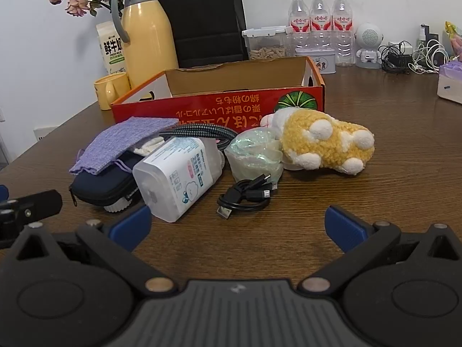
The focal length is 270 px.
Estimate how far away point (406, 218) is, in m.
0.205
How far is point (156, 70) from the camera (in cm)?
63.6
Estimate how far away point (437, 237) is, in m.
0.069
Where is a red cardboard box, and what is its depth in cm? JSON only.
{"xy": [233, 95], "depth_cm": 35.8}
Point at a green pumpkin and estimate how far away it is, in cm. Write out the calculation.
Position in the image: (299, 98)
Endpoints: (278, 101), (315, 99)
Span in pixels = sqrt((315 - 278)^2 + (101 - 99)^2) = 37 px
Physical span: about 5.0 cm
Depth = focal length * physical span / span in pixels = 270 * 5.0 / 37 = 36.5 cm
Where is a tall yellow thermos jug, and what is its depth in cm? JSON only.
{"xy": [144, 27], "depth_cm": 58.3}
